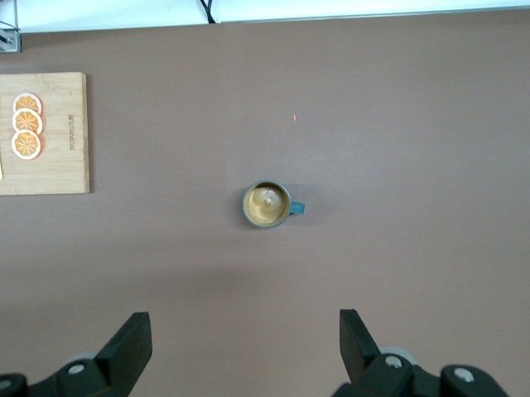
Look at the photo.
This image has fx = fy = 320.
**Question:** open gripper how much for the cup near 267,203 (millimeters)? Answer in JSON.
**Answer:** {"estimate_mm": 91}

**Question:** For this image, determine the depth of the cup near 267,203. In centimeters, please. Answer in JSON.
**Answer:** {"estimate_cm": 62.4}

